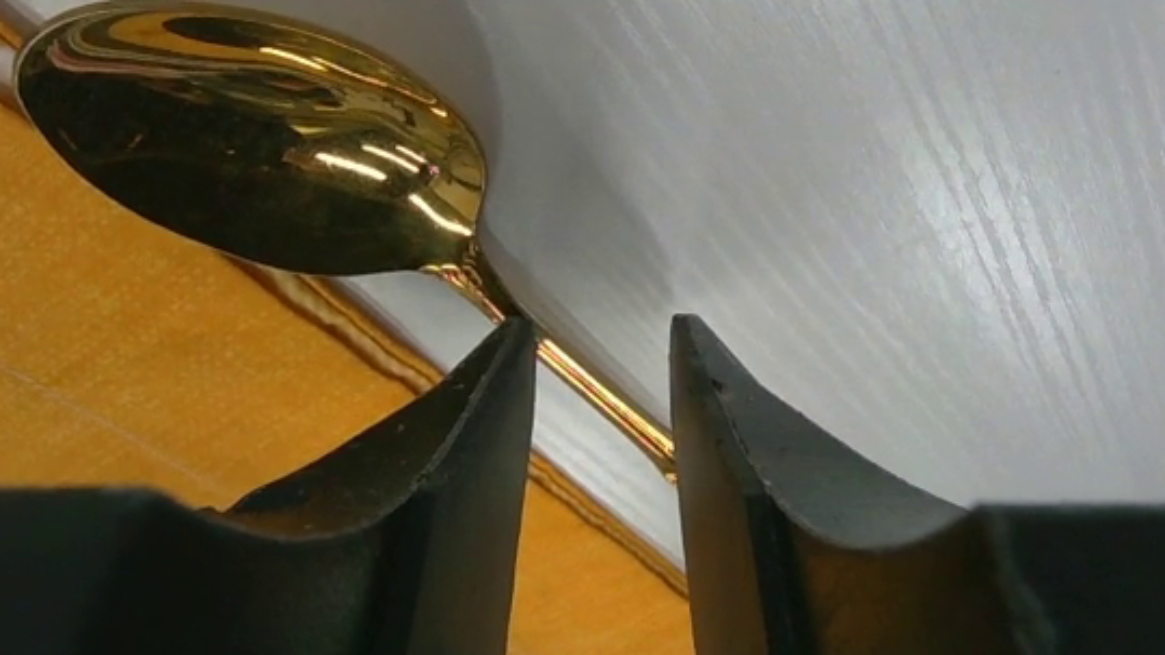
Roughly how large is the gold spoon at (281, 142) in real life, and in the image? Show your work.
Physical size ≈ 5.9 cm
Endpoints: (16, 76), (483, 193)
Size in the image = √((483 − 16)² + (193 − 76)²) = 481 px
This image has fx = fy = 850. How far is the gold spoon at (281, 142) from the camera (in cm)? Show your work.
Distance = focal length × physical size ÷ size in the image = 850 × 5.9 ÷ 481 = 10.4 cm
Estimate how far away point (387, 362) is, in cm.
15.5
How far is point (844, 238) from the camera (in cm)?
15.4
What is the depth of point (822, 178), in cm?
14.5
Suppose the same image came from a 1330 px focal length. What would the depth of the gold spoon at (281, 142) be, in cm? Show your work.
Distance = focal length × physical size ÷ size in the image = 1330 × 5.9 ÷ 481 = 16.3 cm
